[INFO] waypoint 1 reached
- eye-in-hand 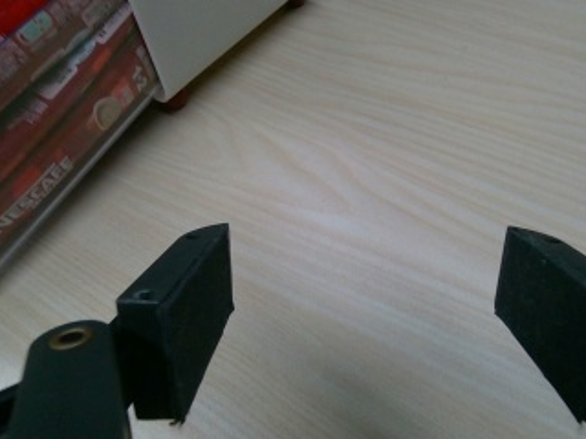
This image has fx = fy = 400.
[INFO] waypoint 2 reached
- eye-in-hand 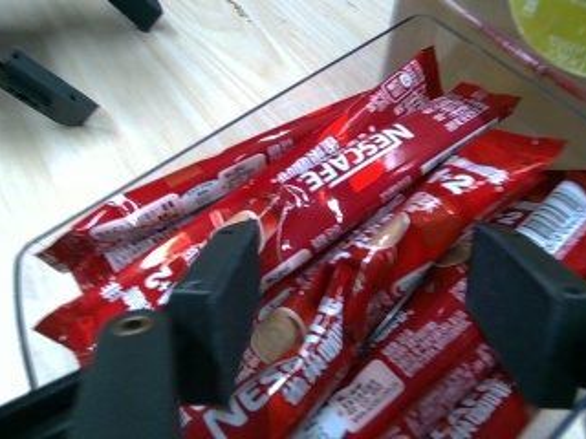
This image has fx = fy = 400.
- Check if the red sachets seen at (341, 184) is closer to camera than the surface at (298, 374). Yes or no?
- no
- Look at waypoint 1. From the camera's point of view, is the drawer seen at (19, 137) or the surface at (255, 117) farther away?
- the surface at (255, 117)
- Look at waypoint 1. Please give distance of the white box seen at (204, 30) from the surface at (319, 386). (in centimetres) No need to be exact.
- 17 cm
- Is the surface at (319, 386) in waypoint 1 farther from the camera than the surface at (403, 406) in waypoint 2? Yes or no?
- yes
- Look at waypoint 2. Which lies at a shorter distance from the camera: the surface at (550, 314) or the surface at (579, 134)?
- the surface at (550, 314)
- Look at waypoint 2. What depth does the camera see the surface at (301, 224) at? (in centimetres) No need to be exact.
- 11 cm
